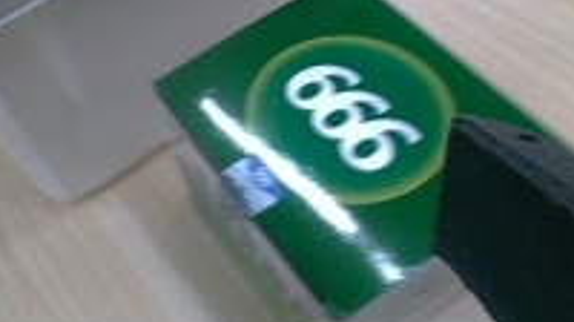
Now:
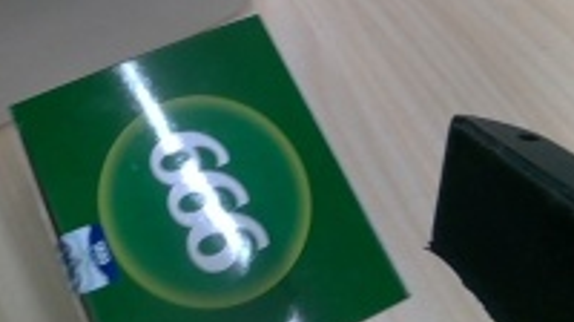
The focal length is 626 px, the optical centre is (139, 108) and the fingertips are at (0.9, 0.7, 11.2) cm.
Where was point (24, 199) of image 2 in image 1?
[175, 223]
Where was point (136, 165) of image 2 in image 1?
[275, 100]
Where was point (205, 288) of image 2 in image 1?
[368, 185]
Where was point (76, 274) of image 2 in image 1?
[244, 200]
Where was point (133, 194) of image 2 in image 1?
[279, 122]
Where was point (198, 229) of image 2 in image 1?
[349, 138]
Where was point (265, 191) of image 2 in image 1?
[402, 96]
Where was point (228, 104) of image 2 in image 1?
[346, 39]
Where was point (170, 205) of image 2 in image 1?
[316, 125]
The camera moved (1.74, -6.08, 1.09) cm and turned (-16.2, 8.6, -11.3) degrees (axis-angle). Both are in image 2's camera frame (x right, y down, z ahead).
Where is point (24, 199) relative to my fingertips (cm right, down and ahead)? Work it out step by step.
Match in image 1: (175, 223)
Lens distortion: small
Without the rotation = (175, 223) rotated by (16.2, -8.6, 11.3) degrees = (75, 41)
Shift in y = 41 - 199 = -158 px
Pixels from centre = 41 - 108 = -67 px
Depth = (focal length * move down - pixels from centre * move ahead) / shift = (626 * (-6.08) - (-67) * 1.09) / (-158) = (-3806.08 - (-73.03)) / (-158) = -3733.05 / (-158) = 23.6 cm
Right of the camera = (x - centre x) * depth / focal length = (24 - 139) * 23.6 / 626 = -4.3 cm
Down from the camera = (y - centre y) * depth / focal length = (199 - 108) * 23.6 / 626 = 3.4 cm
Offset = (right, down, depth) - fingertips = (-4.3, 3.4, 23.6) - (0.9, 0.7, 11.2) = (-5.2, 2.7, 12.4) cm
Between the fingers? no
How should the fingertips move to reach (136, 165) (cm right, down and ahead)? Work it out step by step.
Match in image 1: (275, 100)
Lens distortion: small
Without the rotation = (275, 100) rotated by (16.2, -8.6, 11.3) degrees = (199, -61)
Shift in y = -61 - 165 = -226 px
Pixels from centre = -61 - 108 = -169 px
Depth = (focal length * move down - pixels from centre * move ahead) / shift = (626 * (-6.08) - (-169) * 1.09) / (-226) = (-3806.08 - (-184.21)) / (-226) = -3621.87 / (-226) = 16.0 cm
Right of the camera = (x - centre x) * depth / focal length = (136 - 139) * 16.0 / 626 = -0.1 cm
Down from the camera = (y - centre y) * depth / focal length = (165 - 108) * 16.0 / 626 = 1.5 cm
Offset = (right, down, depth) - fingertips = (-0.1, 1.5, 16.0) - (0.9, 0.7, 11.2) = (-1.0, 0.8, 4.8) cm
Between the fingers? no
